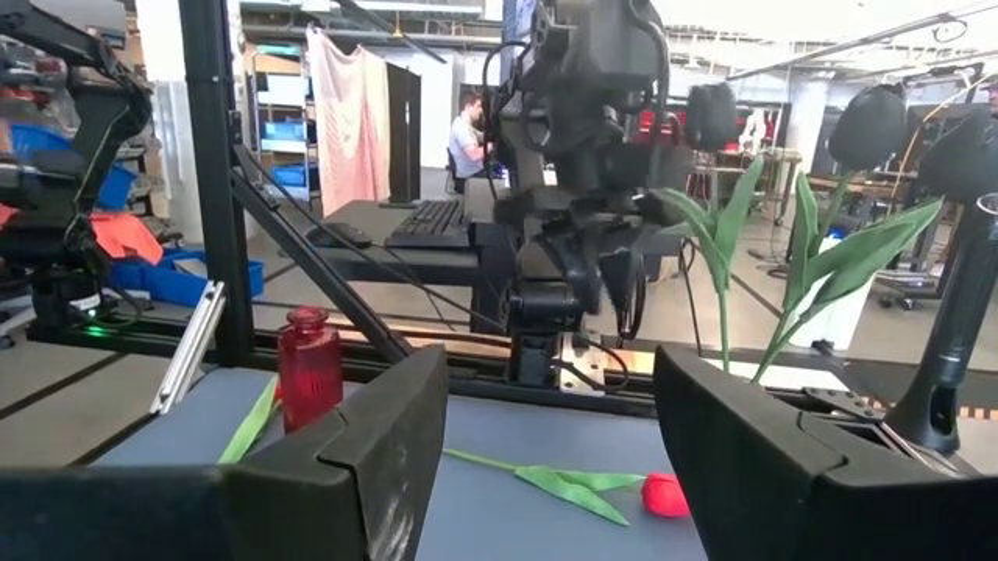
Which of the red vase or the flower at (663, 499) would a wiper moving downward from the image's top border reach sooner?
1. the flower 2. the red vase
2.
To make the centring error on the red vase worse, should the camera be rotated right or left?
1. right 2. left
1.
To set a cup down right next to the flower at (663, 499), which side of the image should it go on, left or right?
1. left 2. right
2.
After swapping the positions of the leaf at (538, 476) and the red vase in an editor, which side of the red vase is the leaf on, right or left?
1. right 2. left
2.
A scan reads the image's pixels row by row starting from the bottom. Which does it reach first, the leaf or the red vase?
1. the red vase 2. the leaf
2.
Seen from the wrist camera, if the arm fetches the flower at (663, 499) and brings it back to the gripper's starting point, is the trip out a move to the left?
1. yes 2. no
2.
